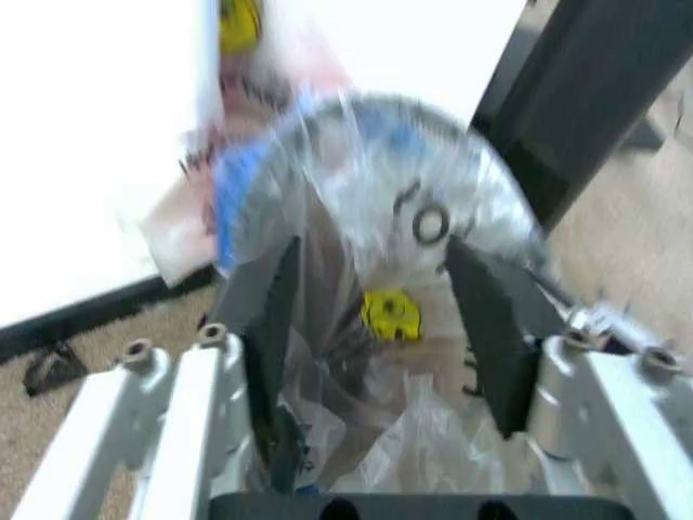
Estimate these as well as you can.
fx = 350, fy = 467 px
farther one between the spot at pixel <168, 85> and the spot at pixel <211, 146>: The spot at pixel <211, 146>
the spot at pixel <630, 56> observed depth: 0.562 meters
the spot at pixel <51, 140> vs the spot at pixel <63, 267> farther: The spot at pixel <63, 267>
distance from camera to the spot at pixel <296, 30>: 0.335 meters
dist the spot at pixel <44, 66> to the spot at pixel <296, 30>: 0.216 meters
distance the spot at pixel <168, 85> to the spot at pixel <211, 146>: 0.056 meters
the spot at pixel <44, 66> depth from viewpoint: 0.295 meters
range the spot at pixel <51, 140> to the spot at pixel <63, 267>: 0.140 meters
